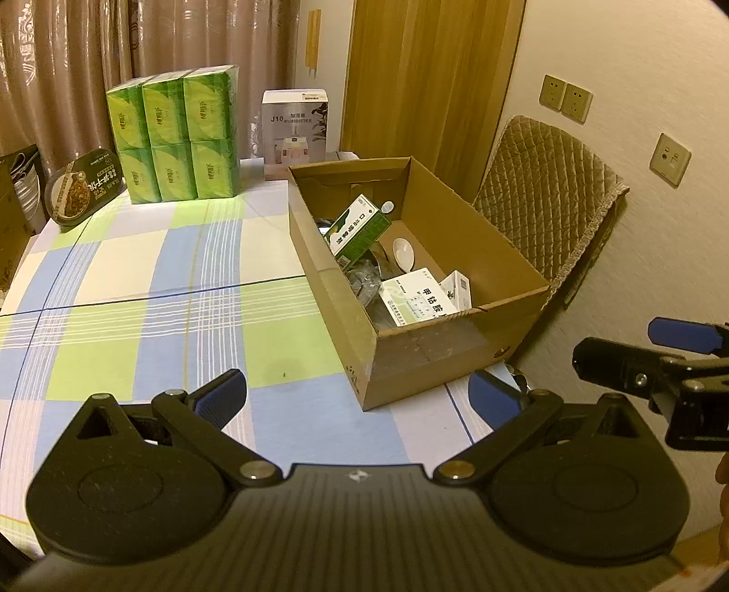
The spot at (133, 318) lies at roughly 397 mm from the camera.
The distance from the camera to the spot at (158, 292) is 438 mm.
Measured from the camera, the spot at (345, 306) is 316 mm away.
